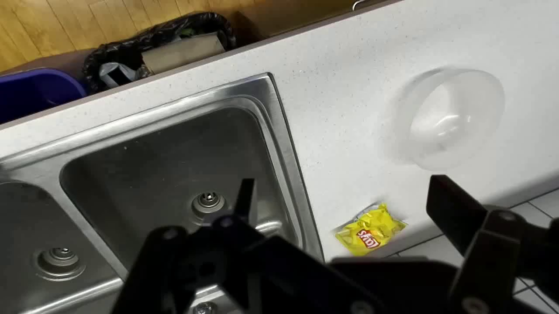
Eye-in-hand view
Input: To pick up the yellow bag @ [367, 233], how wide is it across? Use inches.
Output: Roughly 3.5in
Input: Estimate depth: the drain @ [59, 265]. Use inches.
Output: Roughly 31.1in
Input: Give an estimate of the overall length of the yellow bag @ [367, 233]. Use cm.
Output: Roughly 13.0cm
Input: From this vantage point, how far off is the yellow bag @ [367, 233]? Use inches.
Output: Roughly 28.9in
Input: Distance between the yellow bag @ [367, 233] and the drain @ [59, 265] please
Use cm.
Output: Roughly 75.6cm
